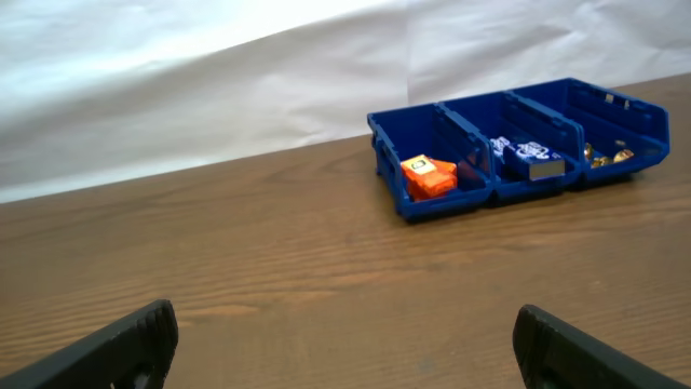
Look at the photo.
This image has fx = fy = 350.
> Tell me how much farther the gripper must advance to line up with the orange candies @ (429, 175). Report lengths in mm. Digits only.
300
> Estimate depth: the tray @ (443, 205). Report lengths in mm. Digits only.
378
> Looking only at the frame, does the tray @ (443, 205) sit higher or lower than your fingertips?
higher
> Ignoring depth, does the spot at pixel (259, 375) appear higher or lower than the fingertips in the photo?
lower
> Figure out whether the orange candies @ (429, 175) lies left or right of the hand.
right
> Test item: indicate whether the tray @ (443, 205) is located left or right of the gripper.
right
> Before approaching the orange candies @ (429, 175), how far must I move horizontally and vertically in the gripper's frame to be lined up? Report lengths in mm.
right 84, then down 83
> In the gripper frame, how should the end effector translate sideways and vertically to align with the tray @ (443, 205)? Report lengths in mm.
right 96, then down 105
